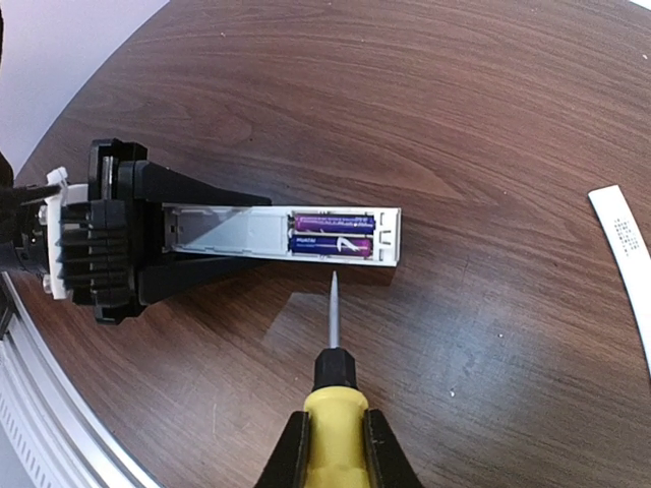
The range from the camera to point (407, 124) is 24.8 cm.
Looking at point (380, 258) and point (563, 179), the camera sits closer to point (380, 258).
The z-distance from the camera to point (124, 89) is 38.7 cm.
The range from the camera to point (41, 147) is 40.5 cm.
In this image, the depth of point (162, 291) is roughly 16.8 cm.
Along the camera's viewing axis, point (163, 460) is 18.4 cm out.
